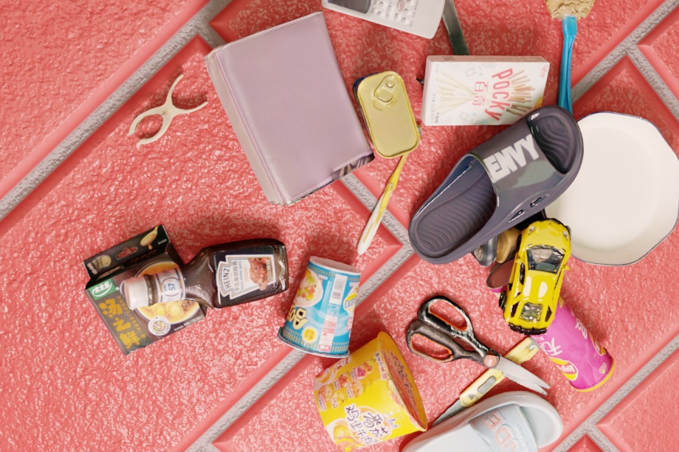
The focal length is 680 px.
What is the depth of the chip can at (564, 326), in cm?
94.2
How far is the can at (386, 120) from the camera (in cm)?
84.3
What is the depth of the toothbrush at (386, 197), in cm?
89.7
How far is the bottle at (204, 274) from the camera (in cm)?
83.4
